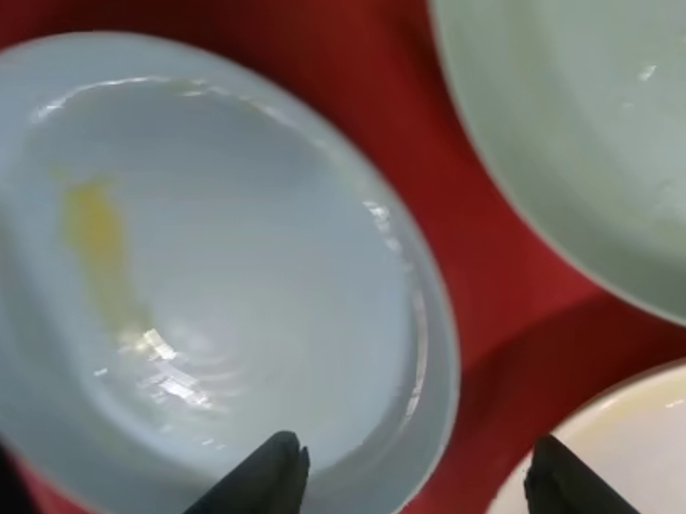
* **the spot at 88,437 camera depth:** 0.234m
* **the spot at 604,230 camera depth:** 0.140m
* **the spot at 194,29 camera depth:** 0.161m
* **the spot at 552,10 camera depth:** 0.126m
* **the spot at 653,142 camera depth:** 0.133m
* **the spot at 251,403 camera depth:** 0.208m
